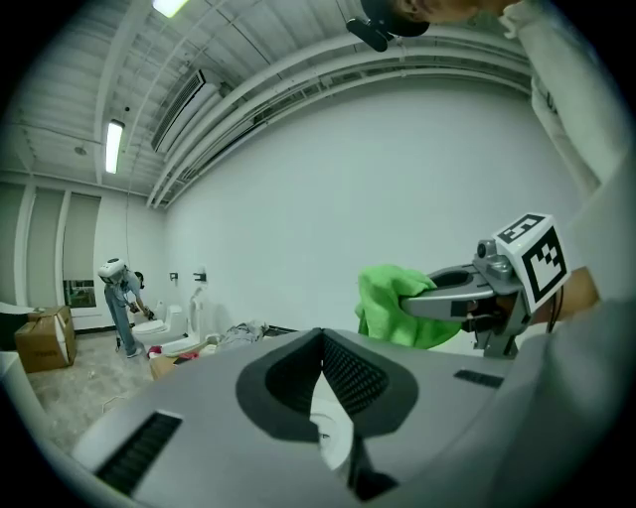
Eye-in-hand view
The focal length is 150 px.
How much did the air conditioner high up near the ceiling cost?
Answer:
I can't tell its price from a photo.
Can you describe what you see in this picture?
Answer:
A fisheye view of a white-walled room shows gray gripper jaws up close, another gripper with a black-and-white marker cube holding a bright green cloth on the right, and a person bending near a toilet in the background.
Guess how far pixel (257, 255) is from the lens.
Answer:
113.4 cm
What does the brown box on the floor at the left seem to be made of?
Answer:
Cardboard.
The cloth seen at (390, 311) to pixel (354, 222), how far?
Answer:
72.3 cm
